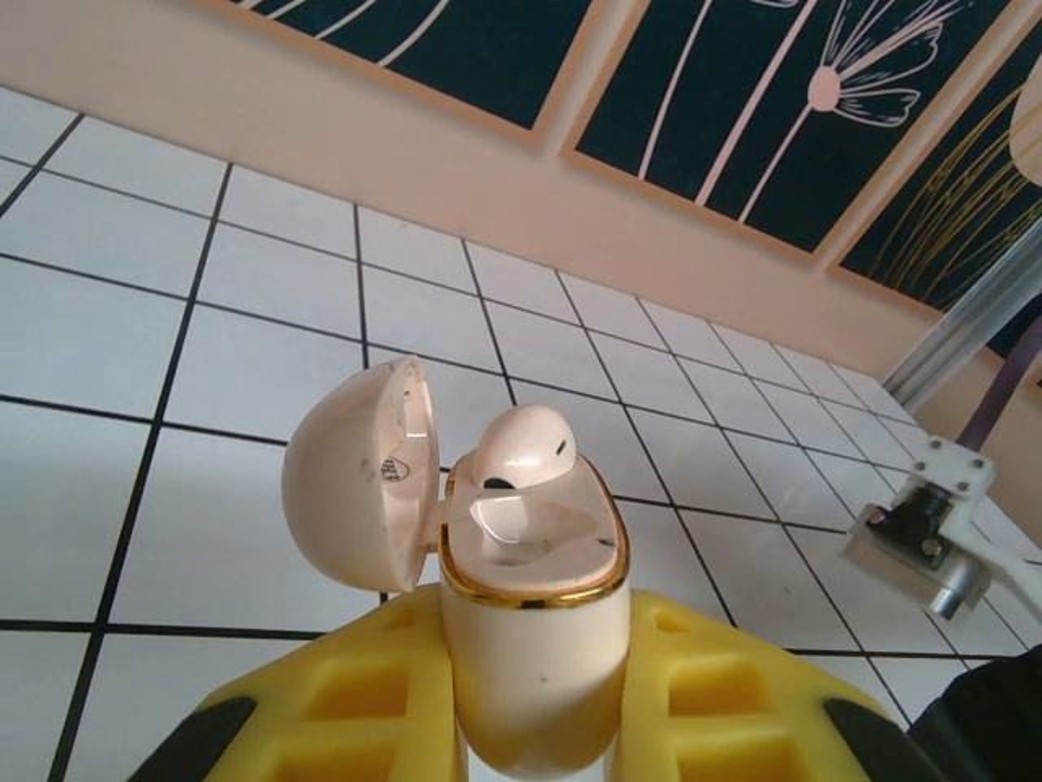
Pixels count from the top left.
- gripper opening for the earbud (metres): 0.015
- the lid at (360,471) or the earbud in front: lid
